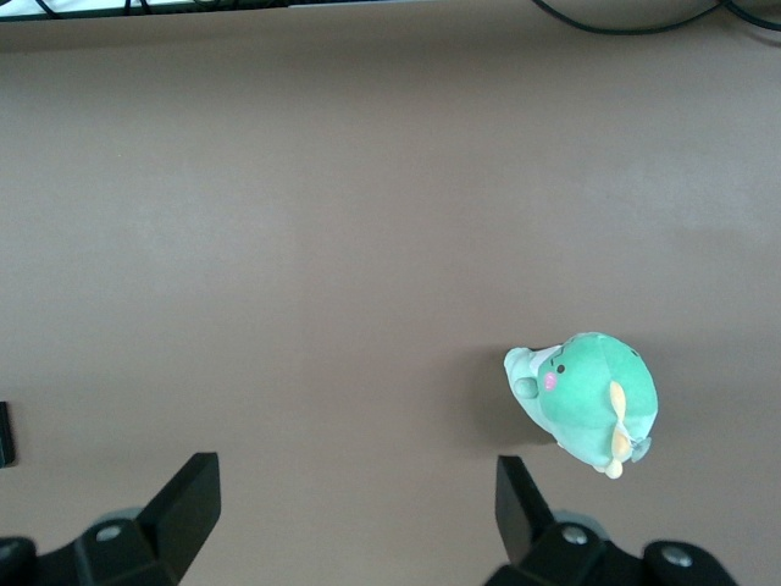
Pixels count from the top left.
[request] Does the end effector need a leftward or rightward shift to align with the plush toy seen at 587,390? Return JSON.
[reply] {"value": "right"}
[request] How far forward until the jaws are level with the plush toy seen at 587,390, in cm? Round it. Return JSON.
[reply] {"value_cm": 25}
